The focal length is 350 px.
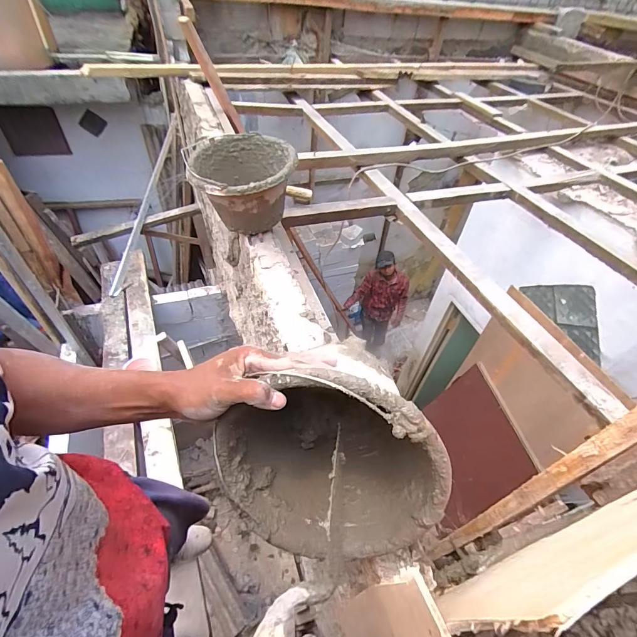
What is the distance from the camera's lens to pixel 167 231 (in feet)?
6.682

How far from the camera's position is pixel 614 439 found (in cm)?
50.6

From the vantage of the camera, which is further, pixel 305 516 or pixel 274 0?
pixel 274 0

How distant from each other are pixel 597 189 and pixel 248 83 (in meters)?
1.723

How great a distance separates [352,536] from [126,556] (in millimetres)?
255

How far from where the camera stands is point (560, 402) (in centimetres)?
173.5

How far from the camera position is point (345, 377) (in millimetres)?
330

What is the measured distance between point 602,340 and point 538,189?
70.1 centimetres

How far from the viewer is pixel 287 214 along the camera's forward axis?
1.114m

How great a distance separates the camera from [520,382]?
6.411ft

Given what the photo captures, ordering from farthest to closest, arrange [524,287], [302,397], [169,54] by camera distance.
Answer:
[169,54] → [524,287] → [302,397]

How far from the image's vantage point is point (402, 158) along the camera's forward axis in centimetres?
146.0

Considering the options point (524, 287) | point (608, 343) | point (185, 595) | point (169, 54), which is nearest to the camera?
point (185, 595)

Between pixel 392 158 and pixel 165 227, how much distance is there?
4.385ft

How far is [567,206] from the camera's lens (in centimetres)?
146.6

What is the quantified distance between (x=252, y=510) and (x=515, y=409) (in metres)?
1.927

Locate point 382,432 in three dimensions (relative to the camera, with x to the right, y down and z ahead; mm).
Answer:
(95, 170, 522)

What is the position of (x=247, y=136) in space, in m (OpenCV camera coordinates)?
(-0.183, -0.466, 0.898)

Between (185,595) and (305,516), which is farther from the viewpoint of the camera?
(185,595)

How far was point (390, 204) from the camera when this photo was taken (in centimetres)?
122.5

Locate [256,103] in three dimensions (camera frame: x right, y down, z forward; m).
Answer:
(-0.318, -1.107, 1.804)

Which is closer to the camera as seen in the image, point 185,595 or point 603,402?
point 603,402

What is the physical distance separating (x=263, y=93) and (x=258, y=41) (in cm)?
78.3
